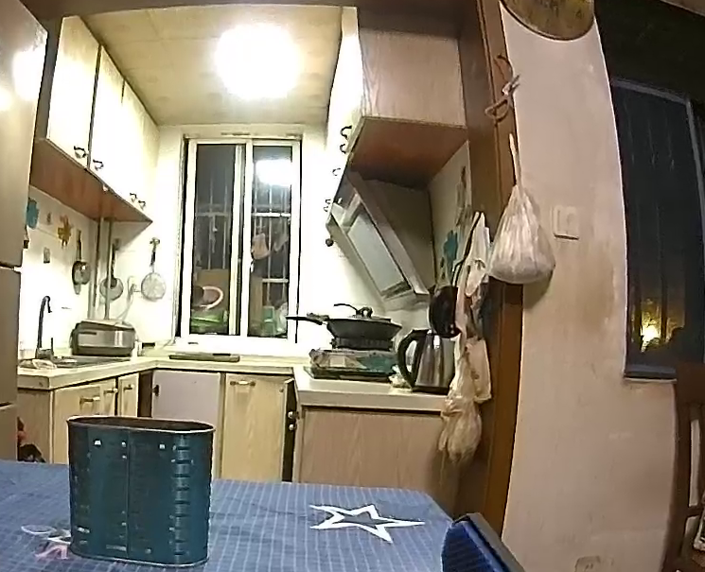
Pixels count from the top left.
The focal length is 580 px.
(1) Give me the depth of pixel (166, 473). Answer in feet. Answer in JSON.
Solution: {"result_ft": 1.7}
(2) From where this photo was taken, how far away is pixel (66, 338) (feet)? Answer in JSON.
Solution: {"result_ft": 9.7}
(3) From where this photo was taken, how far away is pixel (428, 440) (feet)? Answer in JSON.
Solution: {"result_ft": 5.7}
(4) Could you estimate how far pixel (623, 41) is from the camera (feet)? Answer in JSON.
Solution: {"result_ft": 5.9}
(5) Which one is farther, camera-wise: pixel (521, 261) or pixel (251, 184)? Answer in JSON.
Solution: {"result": "pixel (251, 184)"}
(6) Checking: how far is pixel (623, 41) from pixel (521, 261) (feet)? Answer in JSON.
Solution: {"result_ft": 3.3}
